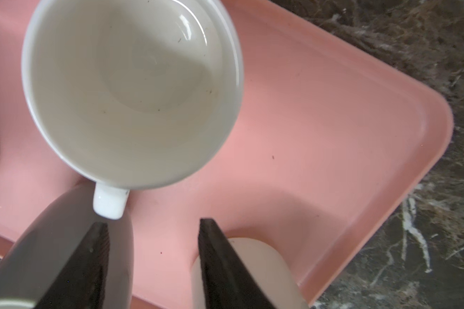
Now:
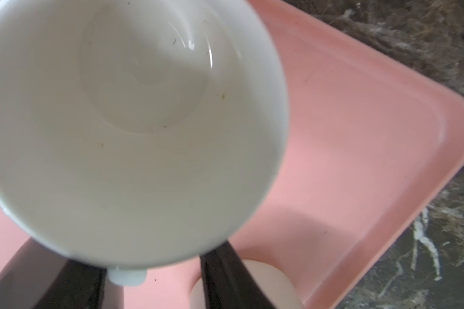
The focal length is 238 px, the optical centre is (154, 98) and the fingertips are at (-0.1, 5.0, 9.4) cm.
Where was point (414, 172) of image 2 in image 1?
[399, 163]
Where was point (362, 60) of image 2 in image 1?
[347, 57]
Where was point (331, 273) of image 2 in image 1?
[323, 257]
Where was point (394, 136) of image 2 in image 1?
[379, 129]
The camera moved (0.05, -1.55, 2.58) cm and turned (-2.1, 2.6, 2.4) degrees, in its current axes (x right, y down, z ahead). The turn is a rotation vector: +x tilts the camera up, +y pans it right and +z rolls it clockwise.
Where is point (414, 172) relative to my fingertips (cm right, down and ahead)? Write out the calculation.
Match in image 1: (399, 163)
Lens distortion: small
Without the rotation = (399, 163) rotated by (2.1, -2.6, -2.4) degrees = (378, 142)
Parallax in x = 378 - 414 = -36 px
Pixels from centre = 378 - 154 = 224 px
Depth = (focal length · move right - pixels from centre · move ahead) / parallax = (238 · 0.05 - 224 · 2.58) / (-36) = (11.9 - 577.92) / (-36) = -566.02 / (-36) = 15.7 cm
Right of the camera ≈ 17.3 cm
Down from the camera ≈ 4.6 cm
From the fingertips = (right, down, depth) - fingertips = (17.3, 4.6, 15.7) - (-0.1, 5.0, 9.4) = (17.4, -0.4, 6.3) cm
Between the fingers? no
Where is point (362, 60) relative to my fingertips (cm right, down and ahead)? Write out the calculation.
Match in image 1: (347, 57)
Lens distortion: small
Without the rotation = (347, 57) rotated by (2.1, -2.6, -2.4) degrees = (329, 42)
Parallax in x = 329 - 362 = -33 px
Pixels from centre = 329 - 154 = 175 px
Depth = (focal length · move right - pixels from centre · move ahead) / parallax = (238 · 0.05 - 175 · 2.58) / (-33) = (11.9 - 451.5) / (-33) = -439.6 / (-33) = 13.3 cm
Right of the camera = (x - centre x) · depth / focal length = (362 - 154) · 13.3 / 238 = 11.6 cm
Down from the camera = (y - centre y) · depth / focal length = (60 - 98) · 13.3 / 238 = -2.1 cm
From the fingertips = (right, down, depth) - fingertips = (11.6, -2.1, 13.3) - (-0.1, 5.0, 9.4) = (11.7, -7.1, 3.9) cm
Between the fingers? no
